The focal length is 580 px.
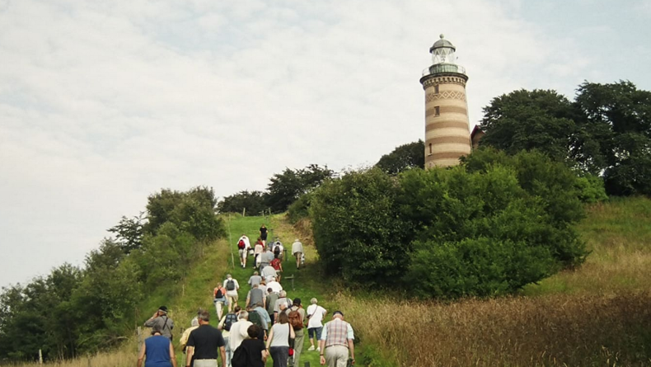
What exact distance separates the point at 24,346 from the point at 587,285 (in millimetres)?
37198

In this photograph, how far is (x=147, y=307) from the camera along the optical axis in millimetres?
28828

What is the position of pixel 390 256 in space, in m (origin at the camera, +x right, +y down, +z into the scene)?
(2.92, 3.31, 26.17)

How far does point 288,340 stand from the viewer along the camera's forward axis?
13.0 m

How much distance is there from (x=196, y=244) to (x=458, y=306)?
779 inches

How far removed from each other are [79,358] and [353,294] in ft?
37.7

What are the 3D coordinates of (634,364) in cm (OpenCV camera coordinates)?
(591, 346, 1110)

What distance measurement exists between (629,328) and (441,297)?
9.95 metres

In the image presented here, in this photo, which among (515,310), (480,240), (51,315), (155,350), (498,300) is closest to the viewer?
(155,350)

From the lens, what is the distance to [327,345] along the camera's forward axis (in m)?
12.1

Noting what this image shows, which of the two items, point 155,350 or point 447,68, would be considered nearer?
point 155,350

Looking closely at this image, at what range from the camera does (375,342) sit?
15.4 meters

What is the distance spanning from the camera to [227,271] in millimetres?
29062

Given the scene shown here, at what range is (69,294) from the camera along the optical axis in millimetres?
44281

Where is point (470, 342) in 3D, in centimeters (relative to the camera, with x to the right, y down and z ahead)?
(328, 359, 1309)

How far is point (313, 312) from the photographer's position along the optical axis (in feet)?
52.7

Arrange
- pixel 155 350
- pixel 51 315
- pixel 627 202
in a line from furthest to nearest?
pixel 627 202 → pixel 51 315 → pixel 155 350

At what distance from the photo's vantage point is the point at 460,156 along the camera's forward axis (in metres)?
49.0

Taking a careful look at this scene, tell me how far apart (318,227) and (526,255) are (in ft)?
32.5

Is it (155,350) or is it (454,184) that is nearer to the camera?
(155,350)

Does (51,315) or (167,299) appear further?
(51,315)

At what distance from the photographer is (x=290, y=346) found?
46.0 feet

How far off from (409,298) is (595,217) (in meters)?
22.7
